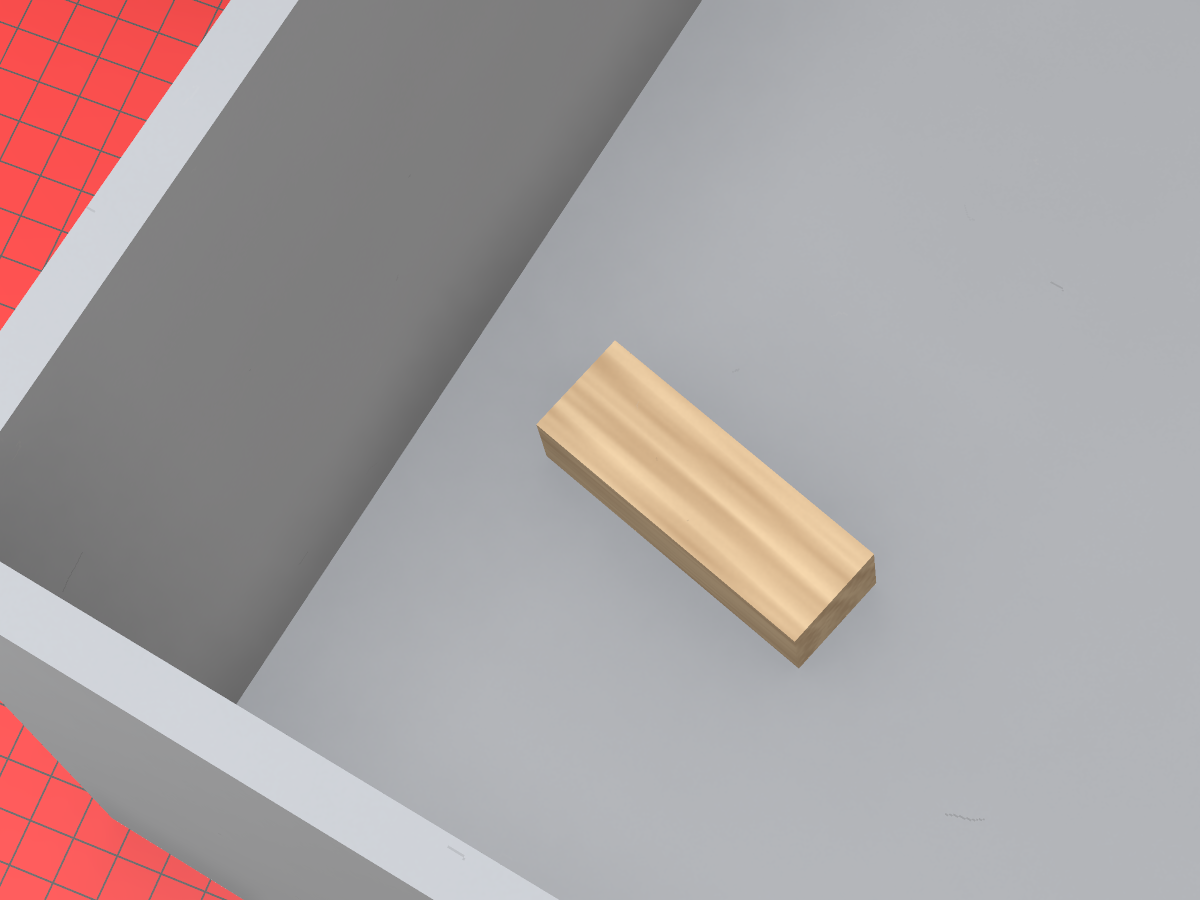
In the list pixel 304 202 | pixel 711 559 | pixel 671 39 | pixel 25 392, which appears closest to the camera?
pixel 25 392

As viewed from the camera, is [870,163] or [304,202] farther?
[870,163]

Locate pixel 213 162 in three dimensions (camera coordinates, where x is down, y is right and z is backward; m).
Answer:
(-0.042, -0.056, -0.547)

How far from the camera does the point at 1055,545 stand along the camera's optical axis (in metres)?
0.681

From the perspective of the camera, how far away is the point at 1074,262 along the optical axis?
2.291 feet

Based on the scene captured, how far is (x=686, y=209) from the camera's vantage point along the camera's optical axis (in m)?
0.709

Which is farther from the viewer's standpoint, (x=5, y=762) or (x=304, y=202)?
(x=5, y=762)

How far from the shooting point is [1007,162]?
0.706 m

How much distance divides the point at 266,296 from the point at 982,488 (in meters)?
0.156

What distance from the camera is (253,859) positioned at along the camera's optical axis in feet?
1.959

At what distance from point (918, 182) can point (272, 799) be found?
245 millimetres

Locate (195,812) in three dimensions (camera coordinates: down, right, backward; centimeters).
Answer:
(5.6, -6.3, -58.3)

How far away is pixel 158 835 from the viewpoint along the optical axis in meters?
0.660

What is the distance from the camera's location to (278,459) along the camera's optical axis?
638 millimetres

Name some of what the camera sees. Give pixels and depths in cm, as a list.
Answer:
- block (707, 504): 67.1 cm

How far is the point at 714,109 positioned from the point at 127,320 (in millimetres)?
195

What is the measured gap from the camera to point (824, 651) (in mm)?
679

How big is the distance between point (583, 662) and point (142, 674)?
0.587 ft
